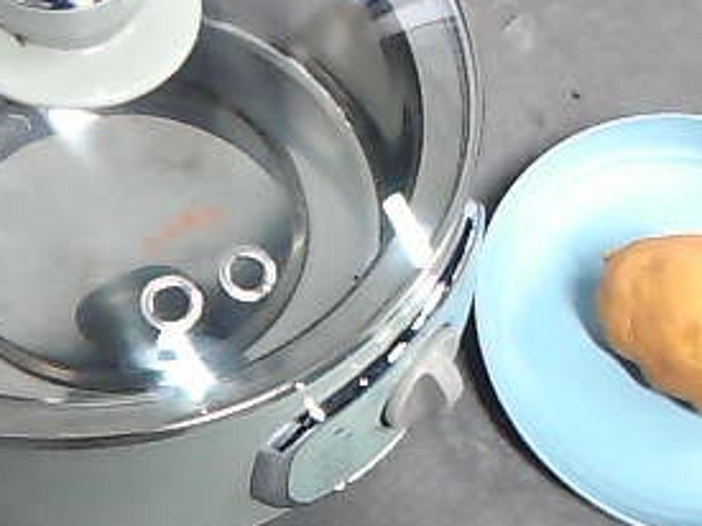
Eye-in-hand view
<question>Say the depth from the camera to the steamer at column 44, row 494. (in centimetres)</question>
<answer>That's 34.5 centimetres.</answer>
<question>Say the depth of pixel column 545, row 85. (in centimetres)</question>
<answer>That's 55.2 centimetres.</answer>
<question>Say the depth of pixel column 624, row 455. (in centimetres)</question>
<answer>That's 46.0 centimetres.</answer>
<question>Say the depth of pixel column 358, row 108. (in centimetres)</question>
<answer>That's 46.0 centimetres.</answer>
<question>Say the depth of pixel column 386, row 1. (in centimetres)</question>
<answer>That's 41.1 centimetres.</answer>
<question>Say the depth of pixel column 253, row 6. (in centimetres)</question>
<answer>That's 45.5 centimetres.</answer>
